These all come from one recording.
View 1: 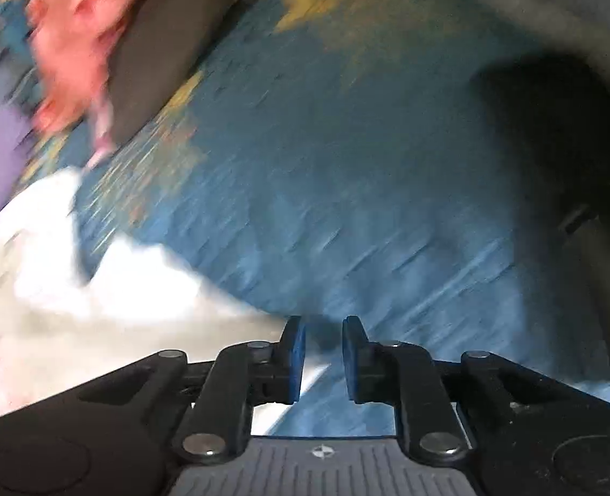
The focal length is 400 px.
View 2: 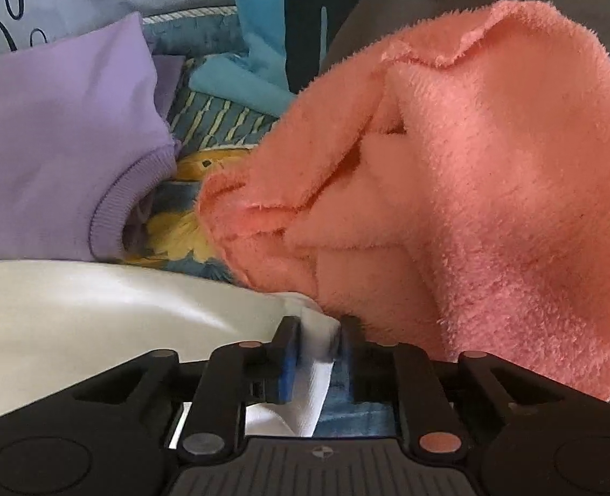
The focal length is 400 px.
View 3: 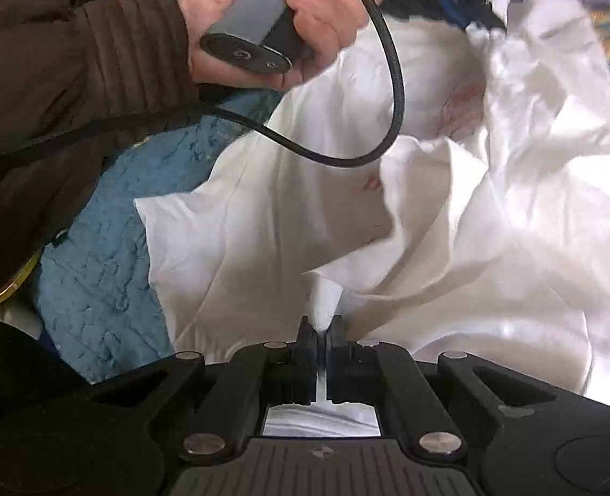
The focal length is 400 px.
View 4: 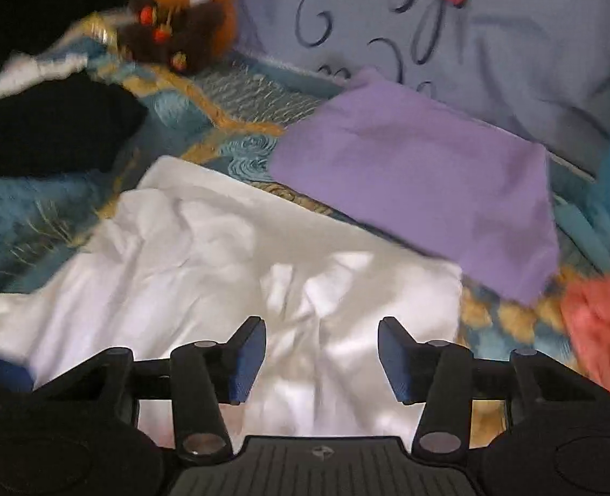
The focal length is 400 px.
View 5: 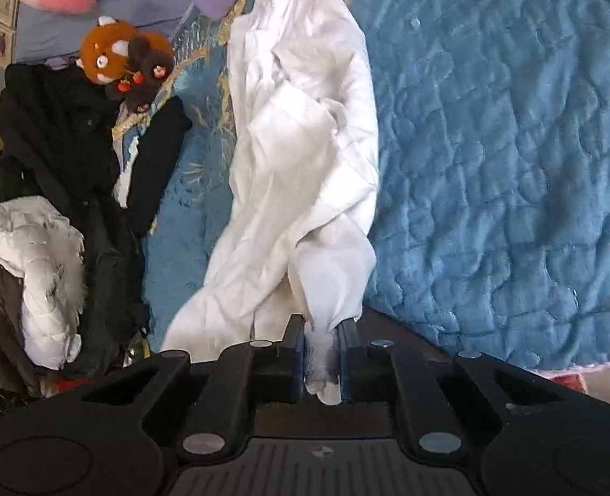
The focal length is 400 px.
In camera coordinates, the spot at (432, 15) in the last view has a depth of 0.222 metres.
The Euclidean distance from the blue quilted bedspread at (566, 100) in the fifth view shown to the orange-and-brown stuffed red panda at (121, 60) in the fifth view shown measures 0.850 metres.
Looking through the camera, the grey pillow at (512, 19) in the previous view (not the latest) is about 0.394 metres away.
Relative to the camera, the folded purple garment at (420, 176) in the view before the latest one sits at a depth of 0.335 metres.
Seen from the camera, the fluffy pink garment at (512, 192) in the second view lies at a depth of 0.116 metres.
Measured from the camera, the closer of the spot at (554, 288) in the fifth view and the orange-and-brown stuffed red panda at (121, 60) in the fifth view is the spot at (554, 288) in the fifth view.
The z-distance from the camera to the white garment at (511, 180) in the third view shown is 0.175 metres.
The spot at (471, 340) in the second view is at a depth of 0.121 metres.
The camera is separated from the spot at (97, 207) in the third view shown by 0.469 metres.
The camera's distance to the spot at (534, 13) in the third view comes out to 0.245 metres.
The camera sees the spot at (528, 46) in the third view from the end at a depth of 0.210 metres.
